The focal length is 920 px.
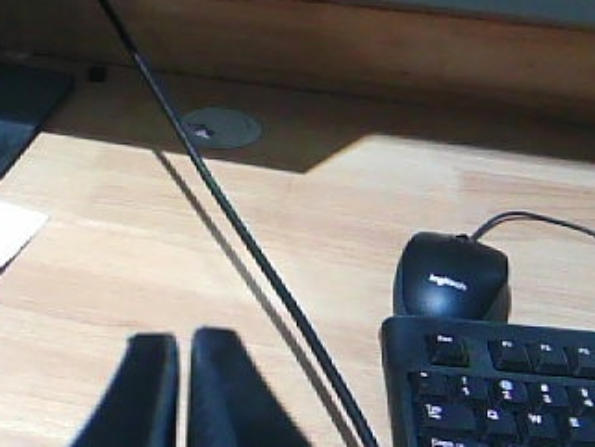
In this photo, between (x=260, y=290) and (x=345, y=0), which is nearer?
(x=260, y=290)

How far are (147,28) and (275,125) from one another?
150mm

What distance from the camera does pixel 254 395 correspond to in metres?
0.101

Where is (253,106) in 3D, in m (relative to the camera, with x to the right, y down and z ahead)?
(-0.036, -0.096, 0.757)

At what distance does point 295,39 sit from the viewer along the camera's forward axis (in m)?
0.769

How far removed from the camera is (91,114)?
2.371ft

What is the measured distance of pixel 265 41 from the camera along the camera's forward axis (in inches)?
30.43

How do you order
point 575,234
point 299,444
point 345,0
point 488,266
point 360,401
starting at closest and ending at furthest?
point 299,444, point 360,401, point 488,266, point 575,234, point 345,0

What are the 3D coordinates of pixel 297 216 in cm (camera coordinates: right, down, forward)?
(0.0, -0.5, 63.2)

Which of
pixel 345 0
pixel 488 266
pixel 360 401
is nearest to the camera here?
pixel 360 401

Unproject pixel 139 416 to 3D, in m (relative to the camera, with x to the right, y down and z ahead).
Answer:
(-0.016, 0.020, 0.094)

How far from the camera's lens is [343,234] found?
61.9 centimetres

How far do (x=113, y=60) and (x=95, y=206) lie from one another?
0.743ft

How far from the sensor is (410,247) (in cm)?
56.4

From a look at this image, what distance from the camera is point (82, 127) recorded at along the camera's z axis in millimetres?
701

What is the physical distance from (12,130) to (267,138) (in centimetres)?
19.6

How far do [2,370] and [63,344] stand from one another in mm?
37

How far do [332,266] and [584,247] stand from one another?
6.74 inches

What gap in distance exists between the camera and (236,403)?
0.324 ft

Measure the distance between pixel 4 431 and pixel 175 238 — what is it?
0.188 meters

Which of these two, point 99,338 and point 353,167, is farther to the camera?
point 353,167

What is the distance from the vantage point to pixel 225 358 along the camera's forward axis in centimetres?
11.2

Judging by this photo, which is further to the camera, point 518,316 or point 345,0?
point 345,0
